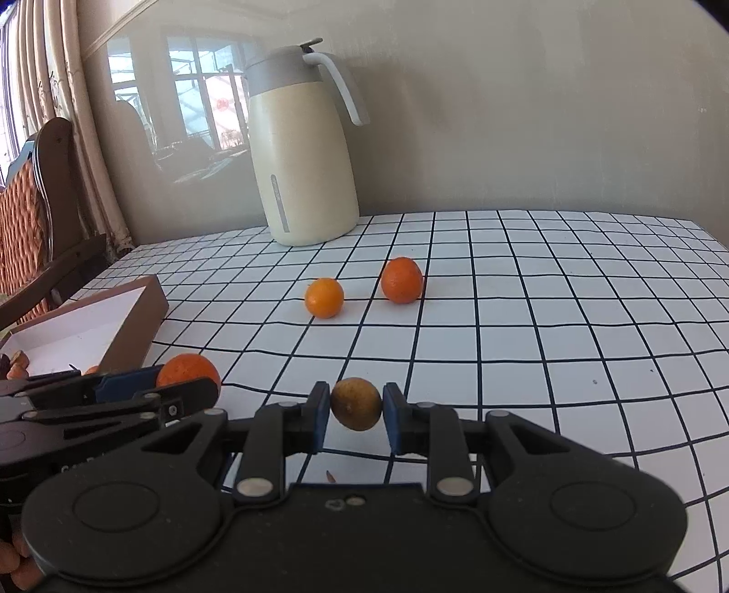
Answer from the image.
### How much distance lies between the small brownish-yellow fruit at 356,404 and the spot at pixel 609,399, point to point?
Approx. 6.3 in.

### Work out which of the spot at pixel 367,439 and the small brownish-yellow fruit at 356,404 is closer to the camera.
The small brownish-yellow fruit at 356,404.

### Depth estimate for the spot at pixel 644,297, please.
Approx. 9.0 in.

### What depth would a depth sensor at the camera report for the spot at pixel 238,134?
Approx. 20.0 in.

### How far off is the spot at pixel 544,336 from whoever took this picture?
Approx. 8.7 in.

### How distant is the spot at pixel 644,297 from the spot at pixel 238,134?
Approx. 24.4 in.

